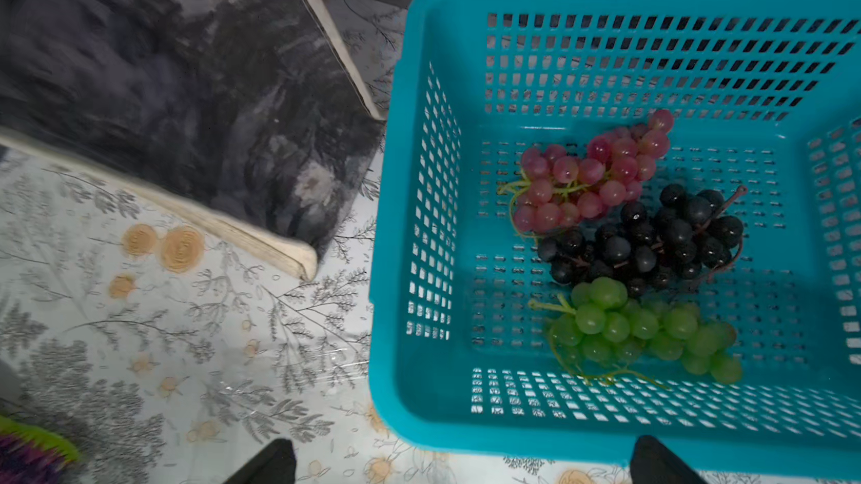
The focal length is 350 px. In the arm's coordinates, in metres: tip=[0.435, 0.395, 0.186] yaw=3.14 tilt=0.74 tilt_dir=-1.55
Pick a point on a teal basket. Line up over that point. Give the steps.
Teal basket: pixel (494, 430)
Spot straight below the gripper: (463, 419)
Error right in the picture ≈ 0.014 m
Error up in the picture ≈ -0.004 m
Picture right, in the arm's axes = (cos(yaw), sin(yaw)) = (cos(3.14), sin(3.14)) = (-1.000, 0.002)
Picture up, in the arm's axes = (-sin(yaw), cos(yaw)) = (-0.002, -1.000)
Move = error right × picture right + error up × picture up = 0.014 × (-1.000, 0.002) + (-0.004) × (-0.002, -1.000) = (-0.014, 0.004) m
New position = tip + move = (0.435, 0.395) + (-0.014, 0.004) = (0.421, 0.399) m
Length of the move = √((-0.014)² + 0.004²) = 0.015 m
Already lined up (within 0.02 m)? 0.015 < 0.02, so yes
